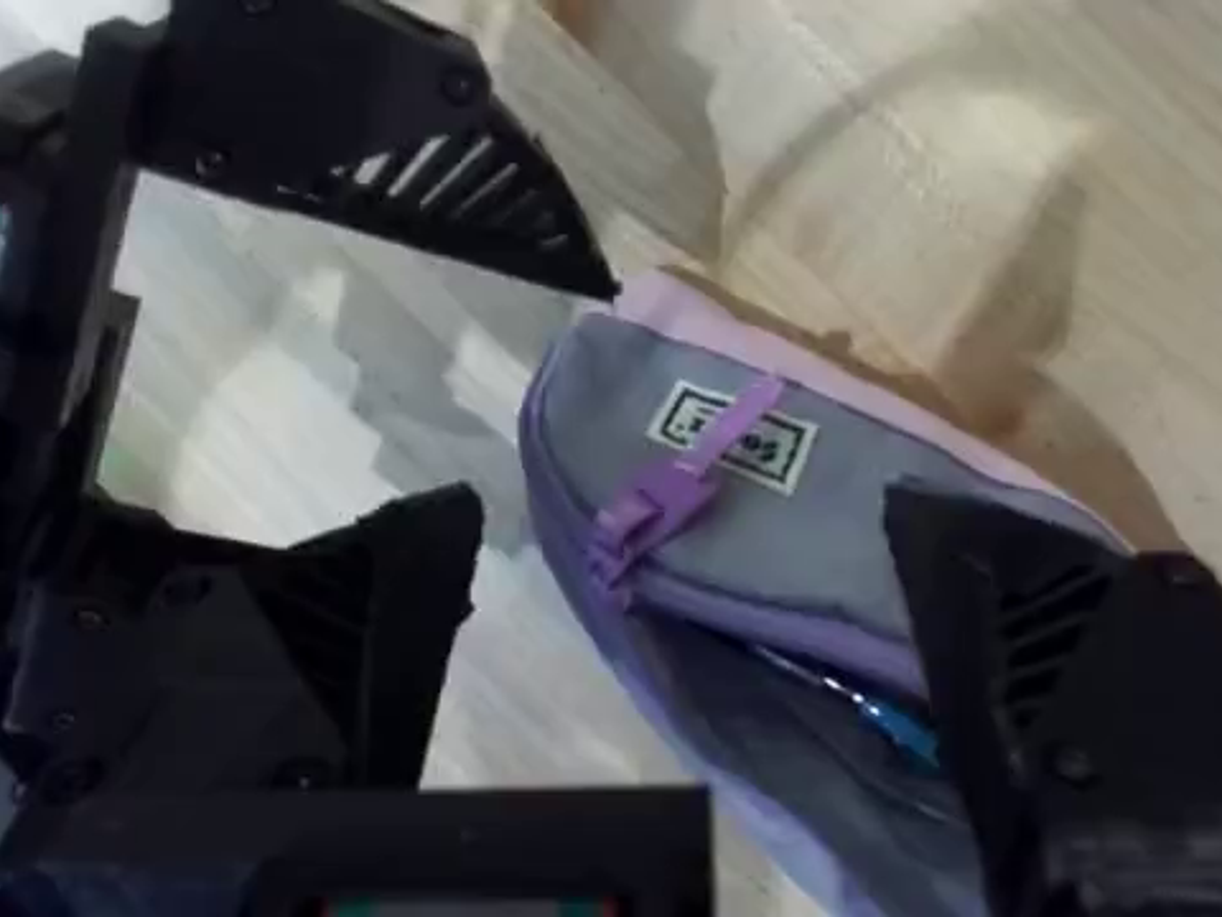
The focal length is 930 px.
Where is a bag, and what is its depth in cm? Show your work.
Position in the image: (711, 447)
Edge pixels: (694, 768), (892, 395)
Span in the image = sqrt((892 - 694)^2 + (768 - 395)^2) = 422 px
True span ≈ 10.9 cm
Distance from the camera = focal length * true span / span in the image = 930 * 10.9 / 422 = 24.0 cm
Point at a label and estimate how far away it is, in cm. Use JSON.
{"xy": [770, 454], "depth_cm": 23.0}
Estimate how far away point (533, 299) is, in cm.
30.3
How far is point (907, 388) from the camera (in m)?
0.270
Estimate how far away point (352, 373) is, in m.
0.339
